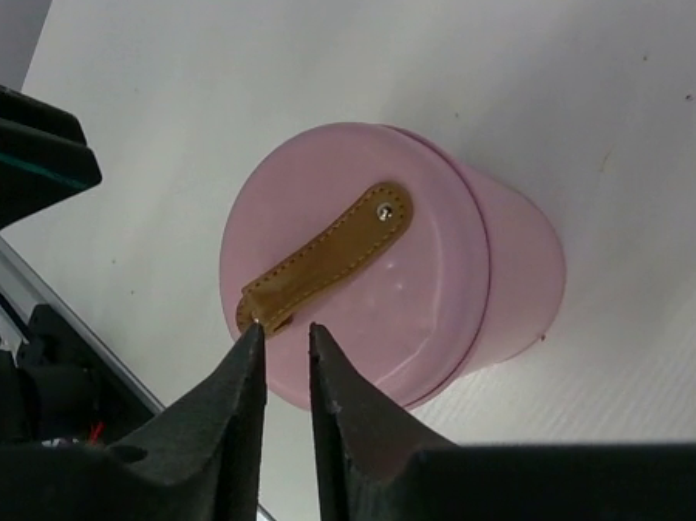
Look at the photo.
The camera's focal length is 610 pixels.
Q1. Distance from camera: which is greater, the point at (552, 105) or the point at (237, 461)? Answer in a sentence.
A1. The point at (552, 105) sits farther back.

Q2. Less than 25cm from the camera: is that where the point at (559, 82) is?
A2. Nope.

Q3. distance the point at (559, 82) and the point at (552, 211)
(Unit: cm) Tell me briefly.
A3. Somewhere around 6.9cm.

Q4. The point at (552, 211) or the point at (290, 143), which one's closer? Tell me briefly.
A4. the point at (290, 143)

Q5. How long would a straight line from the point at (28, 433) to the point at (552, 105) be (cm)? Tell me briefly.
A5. Roughly 41.7cm in a straight line.

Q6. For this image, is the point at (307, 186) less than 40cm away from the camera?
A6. Yep.

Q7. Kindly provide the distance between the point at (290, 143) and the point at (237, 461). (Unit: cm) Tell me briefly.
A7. Around 16.3cm.

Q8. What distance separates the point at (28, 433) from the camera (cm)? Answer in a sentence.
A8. It's 42.8cm away.

